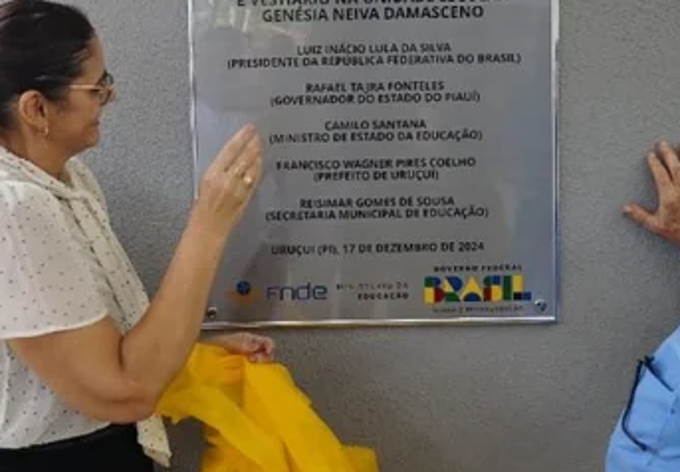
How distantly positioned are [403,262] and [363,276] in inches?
3.1

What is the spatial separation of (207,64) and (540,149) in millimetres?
634

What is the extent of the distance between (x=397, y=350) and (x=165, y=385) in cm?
64

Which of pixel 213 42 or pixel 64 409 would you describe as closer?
pixel 64 409

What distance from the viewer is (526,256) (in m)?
2.12

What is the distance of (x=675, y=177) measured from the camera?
2.06 m

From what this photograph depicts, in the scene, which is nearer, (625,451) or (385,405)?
(625,451)

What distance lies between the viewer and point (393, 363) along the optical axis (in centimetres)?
218

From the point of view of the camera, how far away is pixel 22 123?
167 cm

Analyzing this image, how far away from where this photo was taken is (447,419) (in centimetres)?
219

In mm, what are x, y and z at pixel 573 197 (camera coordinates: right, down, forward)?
(438, -73, 2112)

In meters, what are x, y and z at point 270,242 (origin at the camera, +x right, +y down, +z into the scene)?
(-0.13, 0.01, 2.11)

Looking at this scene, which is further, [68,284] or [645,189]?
[645,189]

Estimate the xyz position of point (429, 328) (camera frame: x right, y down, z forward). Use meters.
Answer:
(0.17, 0.17, 2.16)

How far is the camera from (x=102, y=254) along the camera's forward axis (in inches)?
69.2

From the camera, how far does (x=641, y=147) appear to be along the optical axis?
2100 mm

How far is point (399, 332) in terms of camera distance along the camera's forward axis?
216 centimetres

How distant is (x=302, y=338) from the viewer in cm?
216

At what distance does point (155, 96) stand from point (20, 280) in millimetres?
618

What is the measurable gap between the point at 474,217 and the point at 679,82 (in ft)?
1.48

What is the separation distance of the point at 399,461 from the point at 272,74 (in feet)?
2.58
